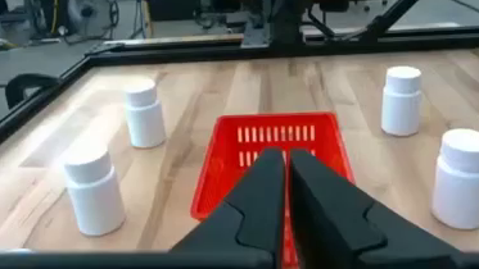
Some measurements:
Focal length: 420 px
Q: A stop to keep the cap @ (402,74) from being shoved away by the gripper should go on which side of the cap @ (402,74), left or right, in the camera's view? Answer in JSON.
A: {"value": "right"}
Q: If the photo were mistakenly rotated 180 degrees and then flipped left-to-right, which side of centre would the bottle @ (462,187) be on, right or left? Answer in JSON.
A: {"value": "right"}
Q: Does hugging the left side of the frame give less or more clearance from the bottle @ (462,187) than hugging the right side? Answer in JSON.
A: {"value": "more"}
